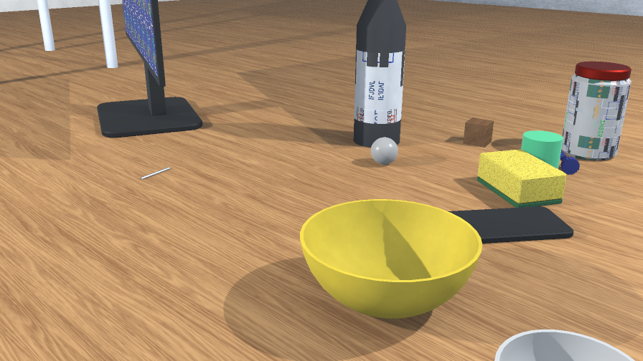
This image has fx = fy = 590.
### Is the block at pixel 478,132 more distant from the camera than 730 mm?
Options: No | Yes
Yes

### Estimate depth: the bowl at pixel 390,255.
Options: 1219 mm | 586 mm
586 mm

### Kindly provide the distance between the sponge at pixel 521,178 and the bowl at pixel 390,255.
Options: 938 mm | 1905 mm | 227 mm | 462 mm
227 mm

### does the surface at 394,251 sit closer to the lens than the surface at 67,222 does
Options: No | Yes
Yes

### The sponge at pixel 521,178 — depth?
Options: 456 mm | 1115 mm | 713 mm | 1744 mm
713 mm

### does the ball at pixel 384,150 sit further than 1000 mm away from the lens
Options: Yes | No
No

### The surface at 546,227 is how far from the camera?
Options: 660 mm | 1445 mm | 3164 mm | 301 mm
660 mm

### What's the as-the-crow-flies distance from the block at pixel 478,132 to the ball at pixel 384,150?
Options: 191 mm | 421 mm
191 mm

